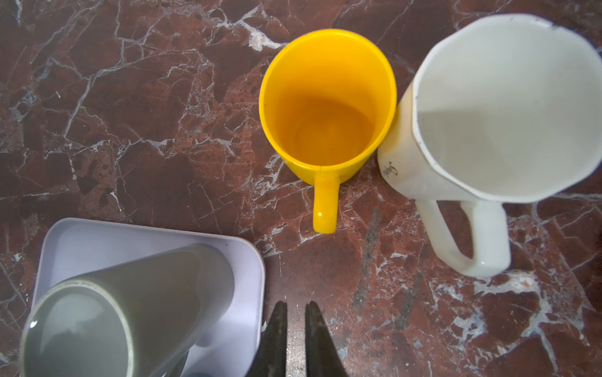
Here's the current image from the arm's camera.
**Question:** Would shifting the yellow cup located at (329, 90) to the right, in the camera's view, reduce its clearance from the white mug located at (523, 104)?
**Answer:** Yes.

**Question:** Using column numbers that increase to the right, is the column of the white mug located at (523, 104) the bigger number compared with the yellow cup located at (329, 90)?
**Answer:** Yes.

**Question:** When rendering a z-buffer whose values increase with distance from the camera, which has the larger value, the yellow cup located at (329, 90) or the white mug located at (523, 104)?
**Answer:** The yellow cup.

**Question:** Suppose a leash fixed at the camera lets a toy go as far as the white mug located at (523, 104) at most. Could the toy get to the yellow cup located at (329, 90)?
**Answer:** No.

